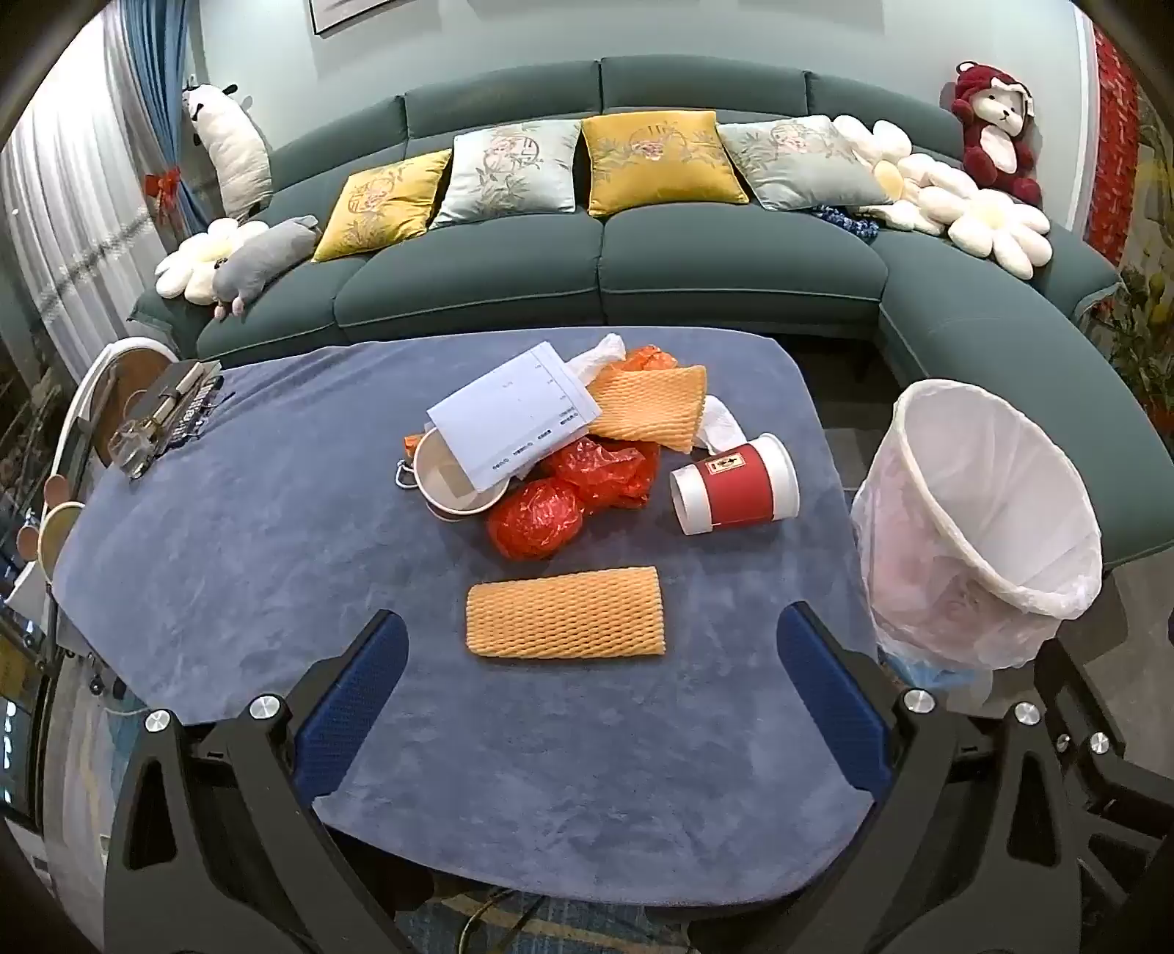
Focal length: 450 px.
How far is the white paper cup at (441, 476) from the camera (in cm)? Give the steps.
True size: about 6.6 cm
Edges: (413, 457), (488, 508)
Size in pixels = sqrt((488 - 413)^2 + (508 - 457)^2) = 91 px
Depth = focal length * true size / size in pixels = 450 * 6.6 / 91 = 32.6 cm
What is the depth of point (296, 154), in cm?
121.2
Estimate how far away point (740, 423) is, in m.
0.436
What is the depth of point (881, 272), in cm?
83.5
